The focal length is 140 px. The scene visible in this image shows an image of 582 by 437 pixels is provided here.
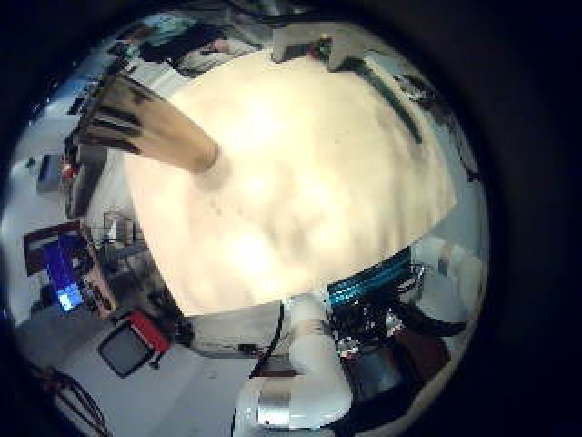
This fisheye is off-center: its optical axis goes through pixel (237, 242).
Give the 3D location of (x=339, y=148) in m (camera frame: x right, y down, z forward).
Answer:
(0.223, -0.213, 0.223)

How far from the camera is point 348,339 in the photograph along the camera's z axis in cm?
35.5

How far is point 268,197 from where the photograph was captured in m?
0.291

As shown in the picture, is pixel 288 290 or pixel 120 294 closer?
pixel 288 290

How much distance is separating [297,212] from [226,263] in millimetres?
214

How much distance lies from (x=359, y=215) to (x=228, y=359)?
1.975m

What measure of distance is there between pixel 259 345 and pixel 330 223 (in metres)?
1.576

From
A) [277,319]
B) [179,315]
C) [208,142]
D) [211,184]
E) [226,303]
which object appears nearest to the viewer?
[208,142]

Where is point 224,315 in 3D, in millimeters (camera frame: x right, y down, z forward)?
(-165, 771, 1312)

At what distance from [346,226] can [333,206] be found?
2.16 inches

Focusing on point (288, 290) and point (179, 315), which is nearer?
point (288, 290)

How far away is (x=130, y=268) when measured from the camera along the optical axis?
4.729 ft

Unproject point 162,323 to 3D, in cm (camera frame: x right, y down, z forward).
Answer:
(-80.2, 83.7, 115.6)

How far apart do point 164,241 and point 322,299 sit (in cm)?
50.7

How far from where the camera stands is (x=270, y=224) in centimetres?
30.3

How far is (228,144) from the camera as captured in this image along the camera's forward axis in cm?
28.6

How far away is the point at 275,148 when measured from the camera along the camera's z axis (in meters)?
0.263

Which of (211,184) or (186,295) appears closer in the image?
(211,184)

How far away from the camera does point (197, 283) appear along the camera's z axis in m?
0.395

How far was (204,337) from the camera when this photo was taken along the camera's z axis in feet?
4.856

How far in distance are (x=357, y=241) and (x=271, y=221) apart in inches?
8.30

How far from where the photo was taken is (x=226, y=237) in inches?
13.28

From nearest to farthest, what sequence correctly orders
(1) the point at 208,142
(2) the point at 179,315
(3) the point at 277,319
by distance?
(1) the point at 208,142 → (3) the point at 277,319 → (2) the point at 179,315
